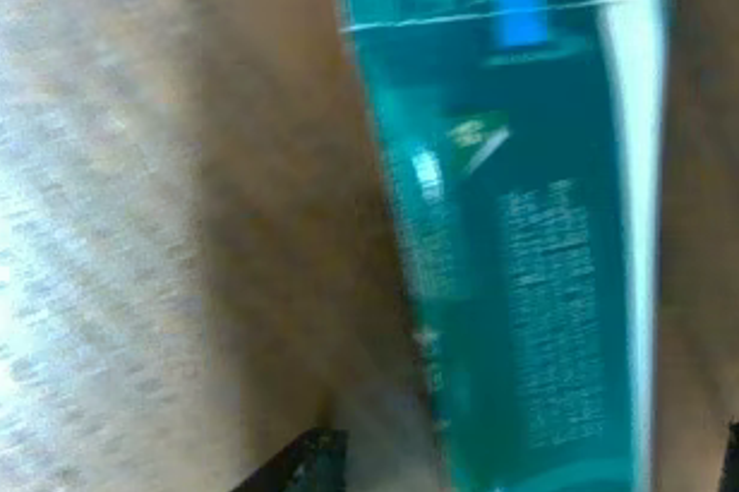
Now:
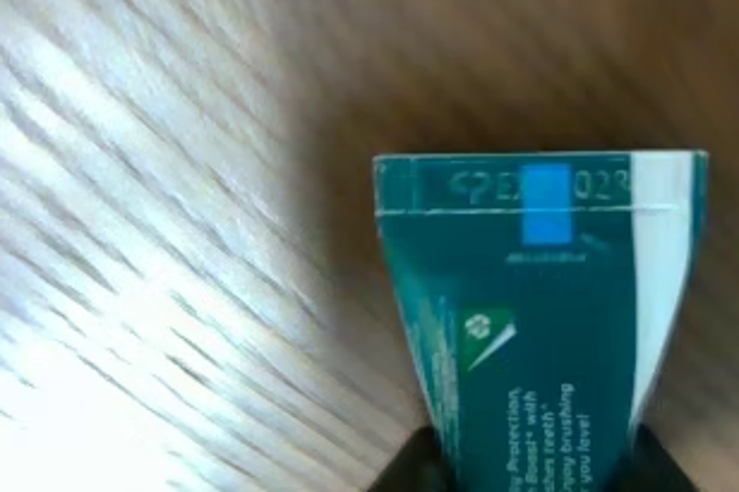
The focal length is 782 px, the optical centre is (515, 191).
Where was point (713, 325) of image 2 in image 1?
[272, 264]
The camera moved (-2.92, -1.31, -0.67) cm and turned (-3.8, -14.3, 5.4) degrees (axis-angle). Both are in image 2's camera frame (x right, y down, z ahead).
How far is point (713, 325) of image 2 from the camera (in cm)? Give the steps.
Match in image 1: (272, 264)
Lens distortion: small
Corrected for the turn = (272, 264) rotated by (3.8, 14.3, -5.4) degrees = (480, 222)
Shift in x = 480 - 713 = -233 px
Pixels from centre = 480 - 515 = -35 px
Depth = (focal length * move right - pixels from centre * move ahead) / shift = (782 * (-2.92) - (-35) * (-0.67)) / (-233) = (-2283.44 - 23.45) / (-233) = -2306.89 / (-233) = 9.9 cm
